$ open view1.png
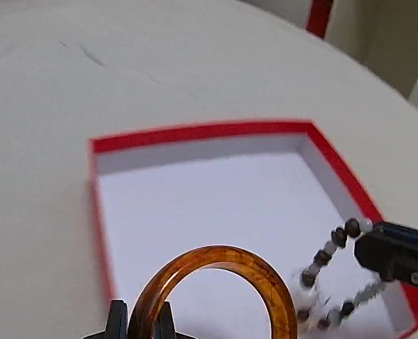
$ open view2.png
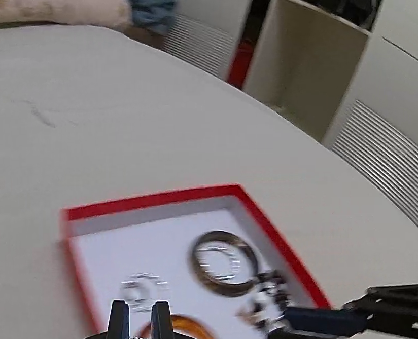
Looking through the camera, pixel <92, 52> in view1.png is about 44.2 cm away.
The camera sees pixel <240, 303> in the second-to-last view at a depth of 18.6 cm.
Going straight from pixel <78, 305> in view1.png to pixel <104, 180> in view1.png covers 10.4 cm.
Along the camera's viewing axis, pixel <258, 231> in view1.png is 23.0 cm out.
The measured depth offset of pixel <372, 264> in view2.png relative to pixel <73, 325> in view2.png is 20.9 cm.
